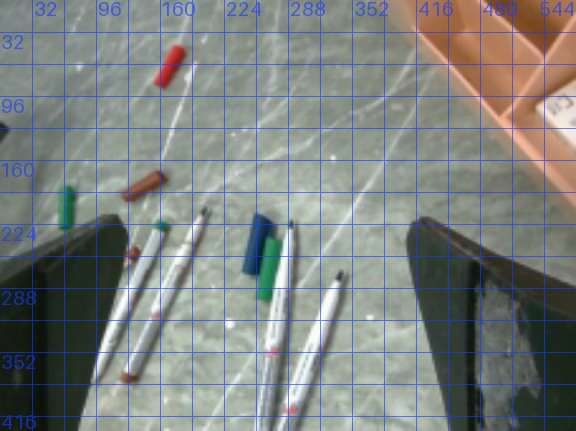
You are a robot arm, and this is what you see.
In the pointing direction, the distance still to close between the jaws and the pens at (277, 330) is 3.2 cm.
